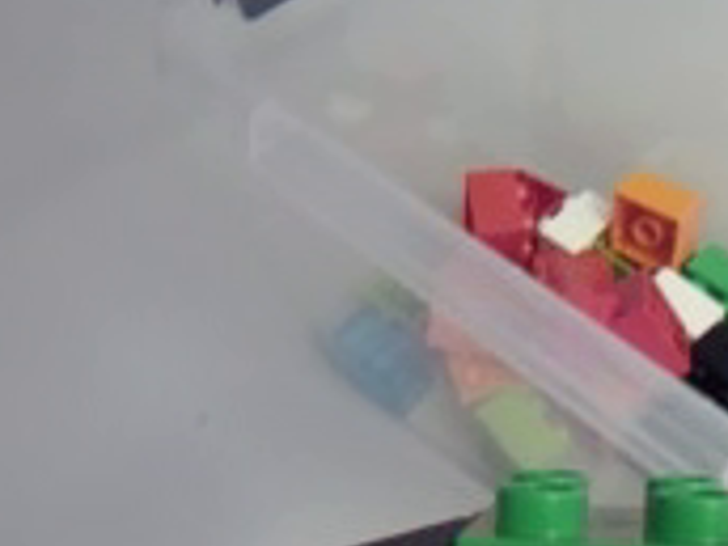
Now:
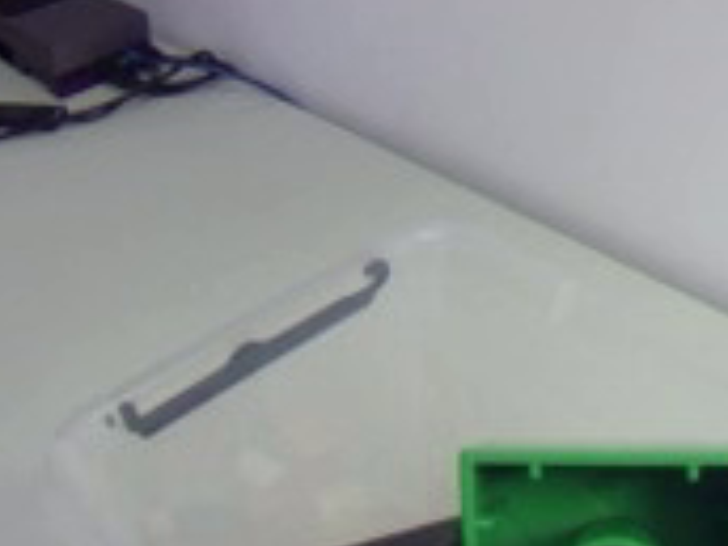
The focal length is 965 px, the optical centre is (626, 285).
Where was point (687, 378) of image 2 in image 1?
out of view
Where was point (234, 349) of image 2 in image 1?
out of view
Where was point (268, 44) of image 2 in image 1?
out of view
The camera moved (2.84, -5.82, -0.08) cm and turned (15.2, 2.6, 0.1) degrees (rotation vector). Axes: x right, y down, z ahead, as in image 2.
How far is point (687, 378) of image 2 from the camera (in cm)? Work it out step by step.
Same point in image 1: out of view, so can't triangulate
Estimated depth ≈ 32.4 cm
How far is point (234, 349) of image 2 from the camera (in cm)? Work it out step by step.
Same point in image 1: out of view, so can't triangulate
Estimated depth ≈ 31.2 cm
